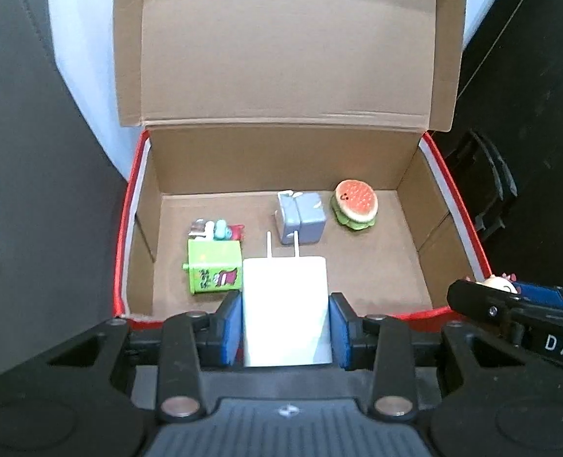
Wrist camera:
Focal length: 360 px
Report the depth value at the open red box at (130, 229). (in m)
I'd estimate 0.291m.

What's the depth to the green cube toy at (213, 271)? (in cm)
It's roughly 33.1cm from the lens.

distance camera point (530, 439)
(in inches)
Approximately 1.7in.

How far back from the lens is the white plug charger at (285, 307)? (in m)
Depth: 0.146m.

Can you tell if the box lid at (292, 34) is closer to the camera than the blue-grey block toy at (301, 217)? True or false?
true

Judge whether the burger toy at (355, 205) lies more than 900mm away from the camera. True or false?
false

